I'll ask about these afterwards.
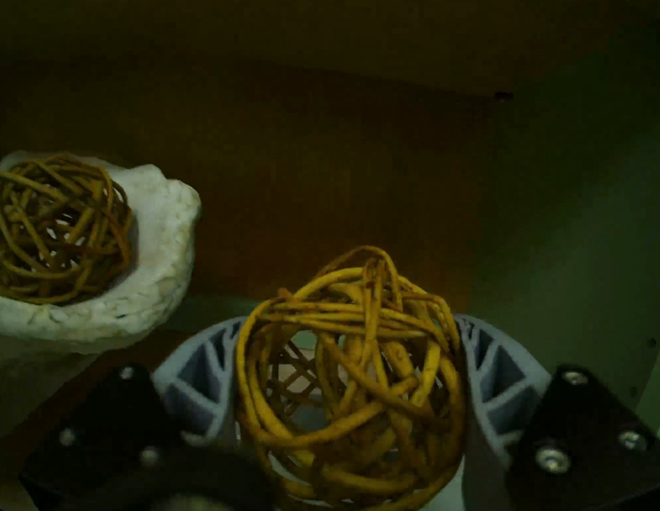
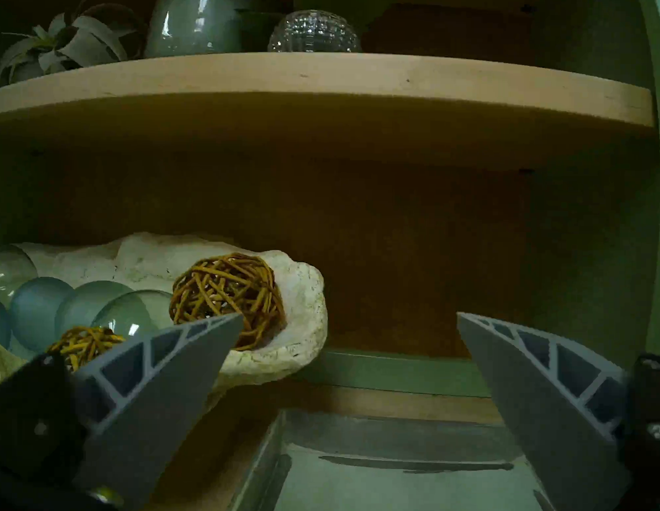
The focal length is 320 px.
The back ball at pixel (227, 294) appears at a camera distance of twenty-three centimetres.
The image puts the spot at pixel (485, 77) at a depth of nineteen centimetres.
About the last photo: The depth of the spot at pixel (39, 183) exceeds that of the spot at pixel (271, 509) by thirty centimetres.
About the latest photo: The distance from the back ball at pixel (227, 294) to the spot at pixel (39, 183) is sixty-one centimetres.
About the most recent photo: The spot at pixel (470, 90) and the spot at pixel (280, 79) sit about thirteen centimetres from each other.
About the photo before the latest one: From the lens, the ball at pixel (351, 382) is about eight centimetres away.
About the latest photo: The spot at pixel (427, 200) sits forty-six centimetres from the camera.
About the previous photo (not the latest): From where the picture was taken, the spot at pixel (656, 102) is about fourteen centimetres away.
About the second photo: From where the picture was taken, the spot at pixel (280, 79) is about twenty-one centimetres away.
